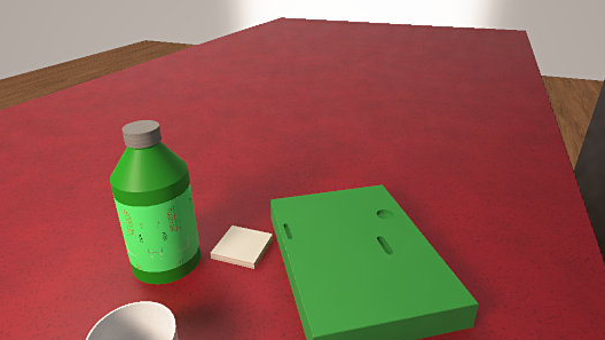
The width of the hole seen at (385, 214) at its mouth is 2 cm.
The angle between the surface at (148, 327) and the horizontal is 84 degrees.
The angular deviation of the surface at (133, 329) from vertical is 6 degrees.
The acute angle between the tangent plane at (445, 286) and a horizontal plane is 0 degrees.
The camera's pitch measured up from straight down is 61 degrees.
